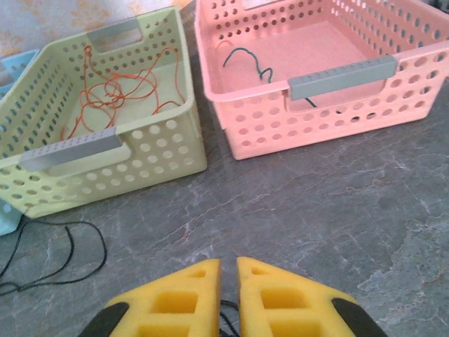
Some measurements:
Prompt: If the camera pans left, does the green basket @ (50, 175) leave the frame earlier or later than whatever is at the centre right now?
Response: later

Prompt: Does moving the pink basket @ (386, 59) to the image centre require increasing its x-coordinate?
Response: no

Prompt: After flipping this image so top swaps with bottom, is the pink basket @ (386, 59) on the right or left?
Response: right

